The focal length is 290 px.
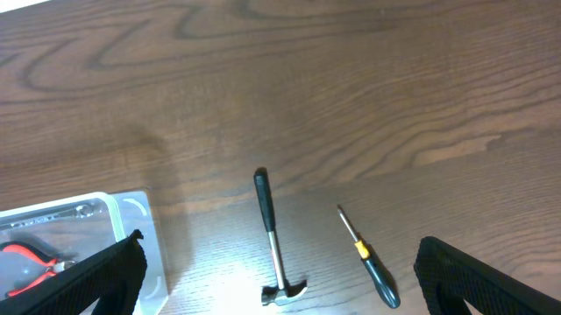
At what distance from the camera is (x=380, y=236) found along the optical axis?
39.1 cm

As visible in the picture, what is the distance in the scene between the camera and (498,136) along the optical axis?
1.251 ft

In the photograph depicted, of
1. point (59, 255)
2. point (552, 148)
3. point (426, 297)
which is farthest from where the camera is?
point (59, 255)

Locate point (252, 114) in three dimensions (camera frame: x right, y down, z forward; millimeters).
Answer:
(-36, -59, 400)

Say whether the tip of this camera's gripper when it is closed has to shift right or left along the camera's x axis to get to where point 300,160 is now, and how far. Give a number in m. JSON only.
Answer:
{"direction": "right", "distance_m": 0.031}

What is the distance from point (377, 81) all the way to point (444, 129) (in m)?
0.112

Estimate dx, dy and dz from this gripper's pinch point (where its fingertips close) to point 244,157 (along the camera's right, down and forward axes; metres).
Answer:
(-0.047, -0.032, 0.307)

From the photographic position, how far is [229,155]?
0.402 metres

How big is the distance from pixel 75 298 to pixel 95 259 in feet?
0.035

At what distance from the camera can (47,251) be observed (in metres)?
0.419

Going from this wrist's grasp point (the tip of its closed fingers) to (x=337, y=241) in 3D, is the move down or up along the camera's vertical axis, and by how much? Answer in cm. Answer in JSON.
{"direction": "down", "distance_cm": 8.4}

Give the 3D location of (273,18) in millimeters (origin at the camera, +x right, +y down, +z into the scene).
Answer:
(-6, -193, 397)

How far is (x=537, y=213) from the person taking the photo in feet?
1.244

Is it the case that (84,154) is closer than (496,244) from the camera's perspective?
No

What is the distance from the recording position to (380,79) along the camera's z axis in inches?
15.33

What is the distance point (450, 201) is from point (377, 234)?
11.0cm

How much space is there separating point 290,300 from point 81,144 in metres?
0.376

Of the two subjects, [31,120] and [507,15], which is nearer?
[507,15]

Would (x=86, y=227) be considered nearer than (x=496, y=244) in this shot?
No

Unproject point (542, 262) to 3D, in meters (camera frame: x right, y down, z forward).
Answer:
(0.355, 0.144, 0.379)

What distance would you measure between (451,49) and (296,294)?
39.8cm

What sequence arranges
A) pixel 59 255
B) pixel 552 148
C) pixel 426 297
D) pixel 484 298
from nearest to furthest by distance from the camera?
pixel 484 298
pixel 426 297
pixel 552 148
pixel 59 255

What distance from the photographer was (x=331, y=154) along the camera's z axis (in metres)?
0.394

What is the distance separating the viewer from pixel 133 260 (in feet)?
0.290

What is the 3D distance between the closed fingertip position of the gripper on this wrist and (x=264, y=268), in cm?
33.1

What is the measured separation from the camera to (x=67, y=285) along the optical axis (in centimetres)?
6.2

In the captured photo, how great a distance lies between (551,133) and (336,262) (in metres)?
0.337
